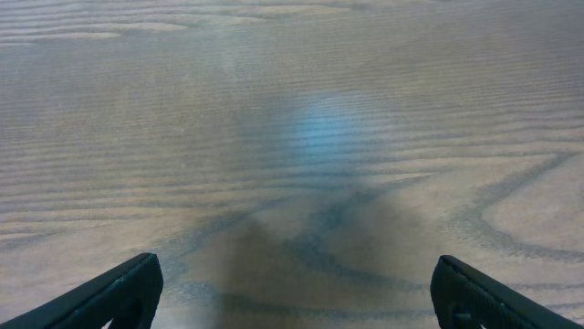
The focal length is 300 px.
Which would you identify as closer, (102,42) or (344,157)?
(344,157)

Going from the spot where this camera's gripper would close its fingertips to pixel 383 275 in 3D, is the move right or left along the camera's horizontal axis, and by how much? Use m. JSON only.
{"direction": "right", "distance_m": 0.056}

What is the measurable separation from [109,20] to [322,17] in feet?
0.663

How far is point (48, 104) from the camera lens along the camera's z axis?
0.235 metres

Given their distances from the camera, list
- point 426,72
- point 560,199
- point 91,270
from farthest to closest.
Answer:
1. point 426,72
2. point 560,199
3. point 91,270

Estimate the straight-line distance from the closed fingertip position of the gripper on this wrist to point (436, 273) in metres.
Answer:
0.046

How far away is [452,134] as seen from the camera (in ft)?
0.738

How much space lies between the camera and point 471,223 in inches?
7.68

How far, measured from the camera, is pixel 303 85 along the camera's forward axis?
0.245 metres

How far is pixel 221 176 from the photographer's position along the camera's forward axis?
0.209m

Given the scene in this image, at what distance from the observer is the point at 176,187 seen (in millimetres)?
205

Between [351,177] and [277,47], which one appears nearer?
[351,177]

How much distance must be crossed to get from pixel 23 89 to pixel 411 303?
333mm

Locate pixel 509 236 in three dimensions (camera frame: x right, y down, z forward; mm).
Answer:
(141, 46, 191)

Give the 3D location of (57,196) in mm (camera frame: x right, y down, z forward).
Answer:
(-162, 22, 201)

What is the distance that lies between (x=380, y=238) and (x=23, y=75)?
1.034 feet

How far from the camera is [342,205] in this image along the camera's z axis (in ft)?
0.657

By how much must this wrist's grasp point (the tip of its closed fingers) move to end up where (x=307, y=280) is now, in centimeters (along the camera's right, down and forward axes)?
(0.9, 3.6, 8.4)

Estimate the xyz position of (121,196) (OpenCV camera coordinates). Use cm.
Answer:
(-11.8, 2.2, 20.1)

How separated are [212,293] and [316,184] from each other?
0.095 metres

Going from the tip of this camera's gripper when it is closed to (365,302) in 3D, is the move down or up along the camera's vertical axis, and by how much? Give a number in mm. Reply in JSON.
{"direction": "down", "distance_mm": 48}

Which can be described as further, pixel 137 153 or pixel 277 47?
pixel 277 47

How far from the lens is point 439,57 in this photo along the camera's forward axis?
10.25 inches

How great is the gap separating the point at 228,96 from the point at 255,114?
29 millimetres

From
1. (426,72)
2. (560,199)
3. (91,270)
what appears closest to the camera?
(91,270)

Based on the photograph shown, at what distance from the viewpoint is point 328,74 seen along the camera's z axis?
25.1cm

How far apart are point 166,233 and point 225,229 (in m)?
0.038
